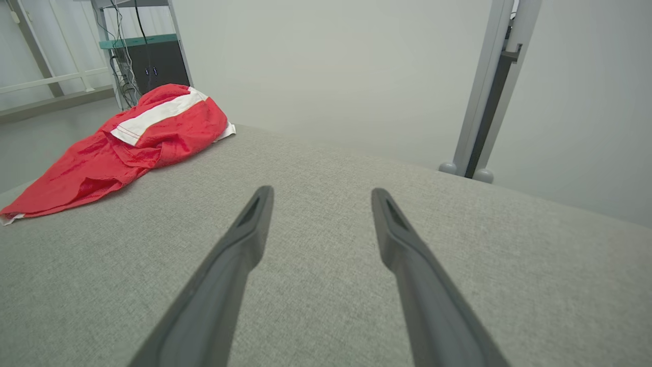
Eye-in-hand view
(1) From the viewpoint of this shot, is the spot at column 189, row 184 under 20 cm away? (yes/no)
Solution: No.
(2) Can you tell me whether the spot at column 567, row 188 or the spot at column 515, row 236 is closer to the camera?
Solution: The spot at column 515, row 236.
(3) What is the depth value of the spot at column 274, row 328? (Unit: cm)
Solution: 15.5 cm.
